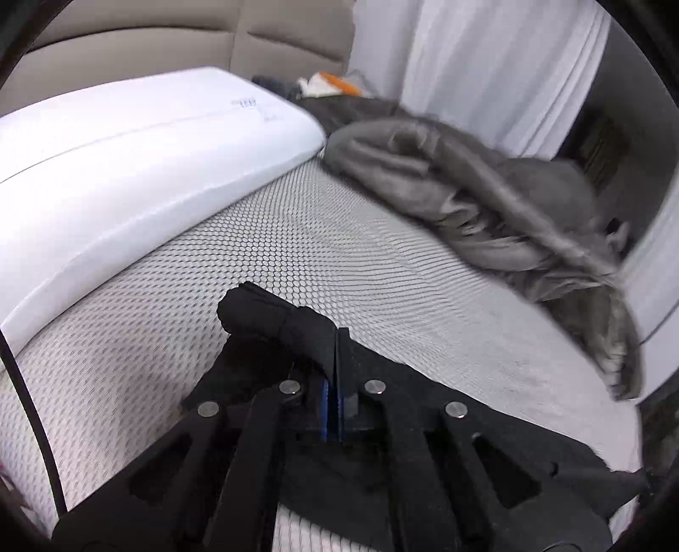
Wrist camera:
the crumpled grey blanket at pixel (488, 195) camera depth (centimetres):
41.6
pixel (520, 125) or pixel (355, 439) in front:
pixel (355, 439)
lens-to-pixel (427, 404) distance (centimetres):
7.1
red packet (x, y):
No red packet in view
